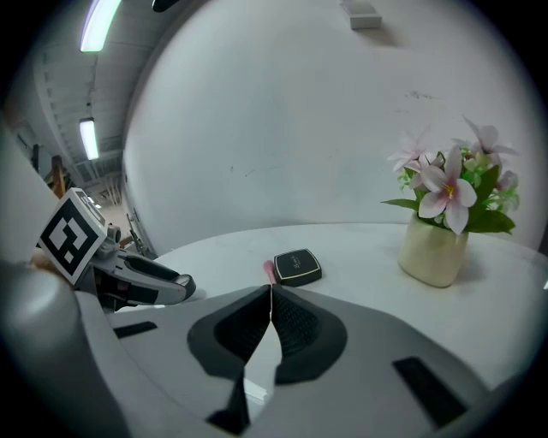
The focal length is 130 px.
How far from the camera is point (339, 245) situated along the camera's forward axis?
9.44 inches

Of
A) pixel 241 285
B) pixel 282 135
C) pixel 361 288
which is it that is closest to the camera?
pixel 361 288

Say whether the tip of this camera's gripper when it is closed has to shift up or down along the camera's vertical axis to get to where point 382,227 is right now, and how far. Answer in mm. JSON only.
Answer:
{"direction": "up", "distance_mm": 33}

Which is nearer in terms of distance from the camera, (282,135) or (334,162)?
(334,162)

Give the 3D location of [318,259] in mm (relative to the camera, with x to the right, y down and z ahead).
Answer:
(78, 71, 216)

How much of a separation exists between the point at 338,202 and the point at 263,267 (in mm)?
240

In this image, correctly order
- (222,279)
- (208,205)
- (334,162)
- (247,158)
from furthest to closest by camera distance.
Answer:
(208,205) > (247,158) > (334,162) > (222,279)

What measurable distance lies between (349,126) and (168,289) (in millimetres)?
436

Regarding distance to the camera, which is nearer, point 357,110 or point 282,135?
point 357,110

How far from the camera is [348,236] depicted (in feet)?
0.850

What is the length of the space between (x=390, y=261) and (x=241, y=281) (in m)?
0.248

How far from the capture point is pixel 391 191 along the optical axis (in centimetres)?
23.8

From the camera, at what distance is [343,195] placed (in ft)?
0.975

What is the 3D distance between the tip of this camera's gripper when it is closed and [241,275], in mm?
134

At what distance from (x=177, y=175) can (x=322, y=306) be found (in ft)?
2.753

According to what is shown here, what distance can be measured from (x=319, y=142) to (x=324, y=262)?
271 millimetres

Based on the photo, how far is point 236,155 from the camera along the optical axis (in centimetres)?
39.5

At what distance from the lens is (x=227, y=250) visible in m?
0.319

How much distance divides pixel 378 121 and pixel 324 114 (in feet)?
0.415

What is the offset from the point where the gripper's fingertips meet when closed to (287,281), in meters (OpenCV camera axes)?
(0.024, 0.032, 0.061)

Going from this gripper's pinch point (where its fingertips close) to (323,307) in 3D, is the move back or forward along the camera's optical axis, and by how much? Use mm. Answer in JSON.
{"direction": "back", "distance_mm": 43}

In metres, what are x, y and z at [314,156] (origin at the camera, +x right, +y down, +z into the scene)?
(0.099, -0.158, 0.296)

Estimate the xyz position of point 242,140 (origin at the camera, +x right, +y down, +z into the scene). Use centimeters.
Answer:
(-10.1, -24.9, 36.6)

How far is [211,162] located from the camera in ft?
1.494

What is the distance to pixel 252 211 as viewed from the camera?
447 millimetres

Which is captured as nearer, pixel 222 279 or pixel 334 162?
pixel 222 279

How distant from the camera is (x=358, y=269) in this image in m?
0.170
